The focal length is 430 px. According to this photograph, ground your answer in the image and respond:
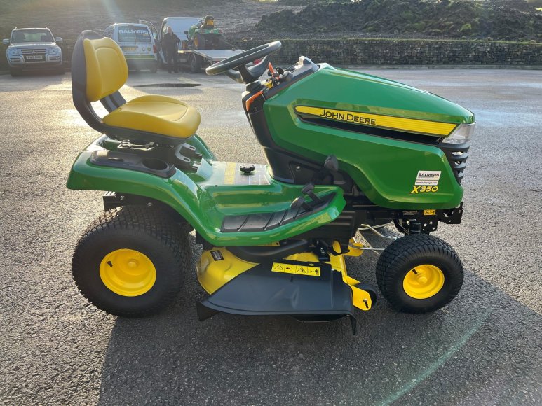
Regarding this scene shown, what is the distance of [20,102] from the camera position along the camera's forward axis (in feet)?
28.3

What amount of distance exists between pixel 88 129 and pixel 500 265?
19.0 ft

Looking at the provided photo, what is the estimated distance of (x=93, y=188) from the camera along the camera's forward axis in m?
2.34

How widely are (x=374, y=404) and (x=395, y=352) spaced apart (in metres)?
0.39

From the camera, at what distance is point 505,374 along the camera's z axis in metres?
2.09

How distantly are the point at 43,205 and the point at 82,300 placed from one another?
1.67m

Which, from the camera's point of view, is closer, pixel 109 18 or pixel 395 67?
pixel 395 67

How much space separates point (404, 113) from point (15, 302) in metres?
2.47

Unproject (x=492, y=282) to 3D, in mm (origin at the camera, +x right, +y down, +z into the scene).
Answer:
(1449, 521, 2842)

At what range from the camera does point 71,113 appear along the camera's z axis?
25.0ft

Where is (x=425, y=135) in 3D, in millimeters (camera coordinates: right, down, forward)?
(846, -371, 2383)

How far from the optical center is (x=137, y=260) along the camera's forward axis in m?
2.41

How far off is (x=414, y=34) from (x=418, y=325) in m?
22.4

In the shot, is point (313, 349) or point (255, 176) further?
point (255, 176)

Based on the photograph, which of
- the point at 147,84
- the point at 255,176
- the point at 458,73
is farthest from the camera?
the point at 458,73

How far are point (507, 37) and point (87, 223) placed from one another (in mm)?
23267

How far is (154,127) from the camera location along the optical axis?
2461 mm

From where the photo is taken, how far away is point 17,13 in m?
28.4

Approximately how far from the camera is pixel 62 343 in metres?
2.24

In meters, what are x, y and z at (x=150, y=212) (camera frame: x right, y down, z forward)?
(-0.67, 0.05, 2.43)

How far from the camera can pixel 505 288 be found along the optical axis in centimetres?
278

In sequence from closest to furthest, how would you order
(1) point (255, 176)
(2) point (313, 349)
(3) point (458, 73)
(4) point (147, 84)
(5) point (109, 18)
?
(2) point (313, 349) < (1) point (255, 176) < (4) point (147, 84) < (3) point (458, 73) < (5) point (109, 18)

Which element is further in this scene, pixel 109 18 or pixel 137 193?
pixel 109 18
